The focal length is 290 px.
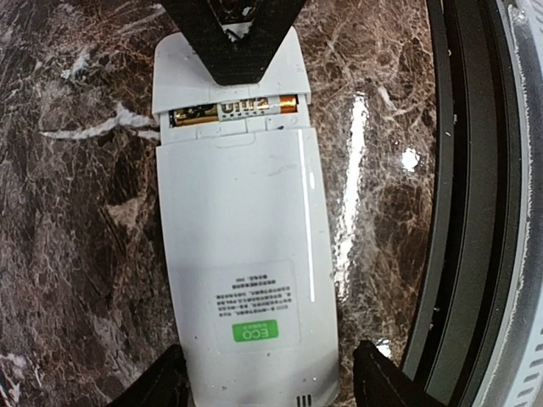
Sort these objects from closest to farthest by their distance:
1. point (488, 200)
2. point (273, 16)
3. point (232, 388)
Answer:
1. point (273, 16)
2. point (232, 388)
3. point (488, 200)

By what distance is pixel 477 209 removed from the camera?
10.8 centimetres

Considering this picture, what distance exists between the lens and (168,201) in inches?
3.60

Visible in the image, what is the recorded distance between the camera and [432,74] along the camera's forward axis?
4.37 inches

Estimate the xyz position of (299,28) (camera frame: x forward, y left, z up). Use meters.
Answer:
(0.111, -0.015, 0.077)

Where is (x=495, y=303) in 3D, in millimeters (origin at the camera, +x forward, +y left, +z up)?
(107, -114, -49)

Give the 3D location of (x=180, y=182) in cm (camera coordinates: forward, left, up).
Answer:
(9.1, 2.7, 0.7)

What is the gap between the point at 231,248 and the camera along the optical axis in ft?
0.30

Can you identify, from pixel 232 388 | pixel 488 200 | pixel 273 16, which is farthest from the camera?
pixel 488 200

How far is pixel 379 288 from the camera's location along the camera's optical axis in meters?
0.11

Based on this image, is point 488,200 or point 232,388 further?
point 488,200

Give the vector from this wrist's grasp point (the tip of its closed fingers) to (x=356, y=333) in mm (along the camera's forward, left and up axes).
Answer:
(15, -35, 1)

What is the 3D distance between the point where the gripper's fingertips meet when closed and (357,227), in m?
0.06

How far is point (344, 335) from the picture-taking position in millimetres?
107

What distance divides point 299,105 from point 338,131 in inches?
0.96

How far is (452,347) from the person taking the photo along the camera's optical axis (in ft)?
0.35

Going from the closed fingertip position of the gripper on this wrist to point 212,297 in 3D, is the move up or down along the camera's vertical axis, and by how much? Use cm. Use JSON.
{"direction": "up", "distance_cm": 2.4}

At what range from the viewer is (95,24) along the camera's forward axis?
0.362 ft

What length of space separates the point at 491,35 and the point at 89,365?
27.5 cm

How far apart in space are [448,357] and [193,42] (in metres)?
0.16

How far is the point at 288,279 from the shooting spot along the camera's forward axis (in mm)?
90

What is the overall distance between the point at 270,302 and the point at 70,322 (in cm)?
9.5

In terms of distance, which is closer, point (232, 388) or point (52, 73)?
point (232, 388)

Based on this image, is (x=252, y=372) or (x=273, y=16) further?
(x=252, y=372)

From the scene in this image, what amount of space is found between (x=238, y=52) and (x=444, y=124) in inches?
3.71

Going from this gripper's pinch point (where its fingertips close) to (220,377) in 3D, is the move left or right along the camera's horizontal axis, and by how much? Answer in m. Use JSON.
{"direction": "left", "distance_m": 0.018}

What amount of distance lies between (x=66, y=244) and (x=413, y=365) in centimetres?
16.4
